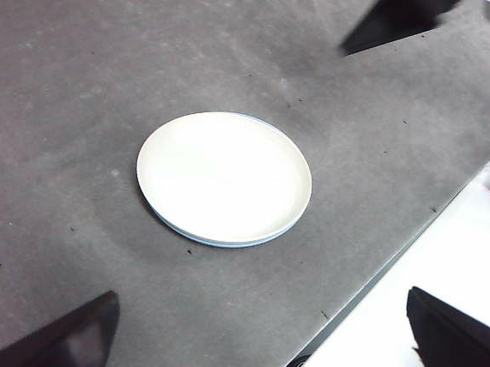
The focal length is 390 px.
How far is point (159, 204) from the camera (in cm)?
43.5
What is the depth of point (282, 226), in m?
0.444
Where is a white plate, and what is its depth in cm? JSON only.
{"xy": [222, 176], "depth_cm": 48.0}
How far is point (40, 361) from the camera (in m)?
0.086
